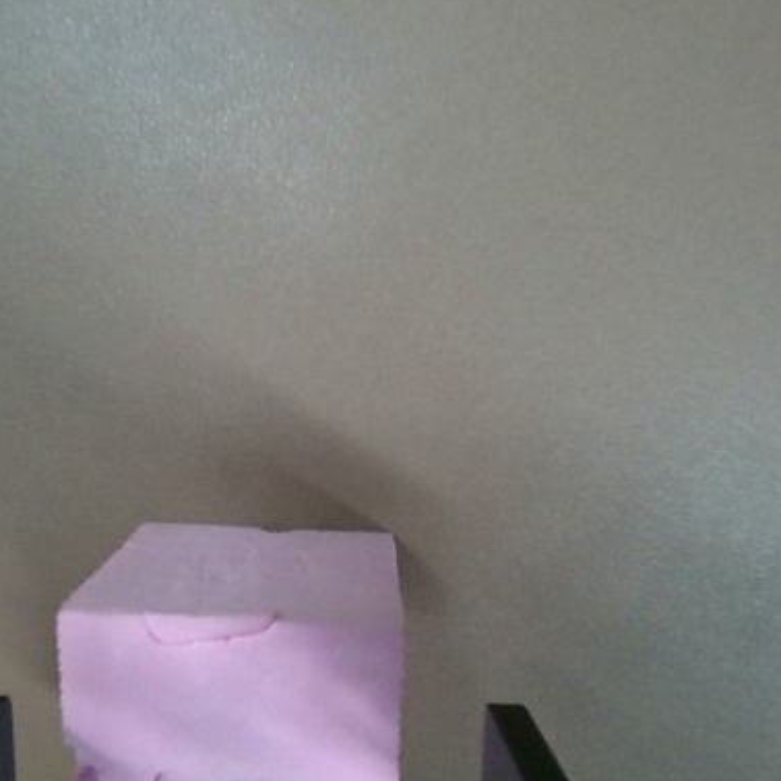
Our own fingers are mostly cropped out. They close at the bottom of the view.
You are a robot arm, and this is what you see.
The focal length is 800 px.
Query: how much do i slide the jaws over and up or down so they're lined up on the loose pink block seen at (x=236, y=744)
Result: left: 0.1 cm / up: 1.0 cm
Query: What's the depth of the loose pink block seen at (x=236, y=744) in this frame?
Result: 14.3 cm
